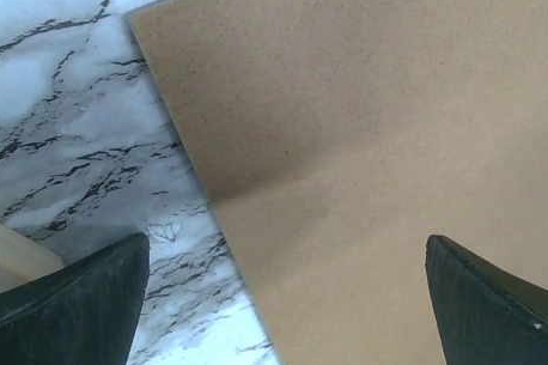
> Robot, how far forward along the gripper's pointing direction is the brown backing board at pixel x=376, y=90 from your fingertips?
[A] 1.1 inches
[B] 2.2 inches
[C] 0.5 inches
[B]
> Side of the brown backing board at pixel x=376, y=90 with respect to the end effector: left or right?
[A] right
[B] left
[A]
